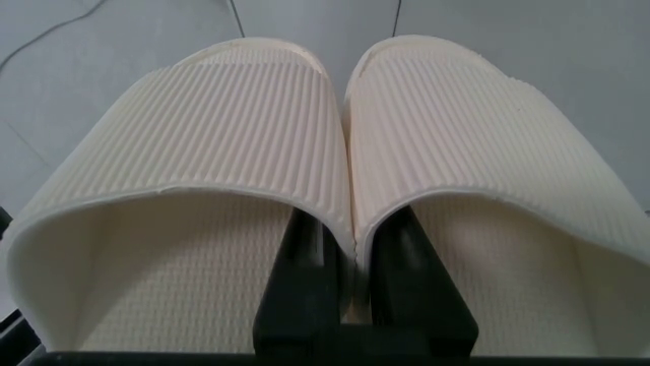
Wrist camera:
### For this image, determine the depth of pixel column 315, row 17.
roughly 392mm

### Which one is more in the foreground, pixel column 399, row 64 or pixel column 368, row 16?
pixel column 399, row 64

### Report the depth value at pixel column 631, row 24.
roughly 201mm

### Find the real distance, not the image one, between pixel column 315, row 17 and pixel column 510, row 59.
roughly 227mm

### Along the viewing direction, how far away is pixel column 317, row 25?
roughly 400mm

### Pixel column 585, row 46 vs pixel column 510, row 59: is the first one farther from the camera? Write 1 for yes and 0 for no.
0

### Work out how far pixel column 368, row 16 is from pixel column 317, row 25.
roughly 87mm

